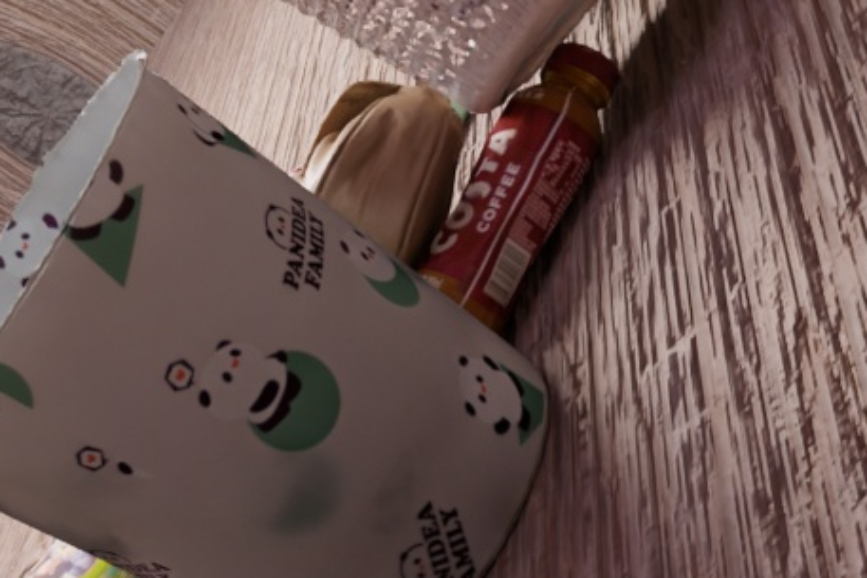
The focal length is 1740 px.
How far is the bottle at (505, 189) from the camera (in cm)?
94.2
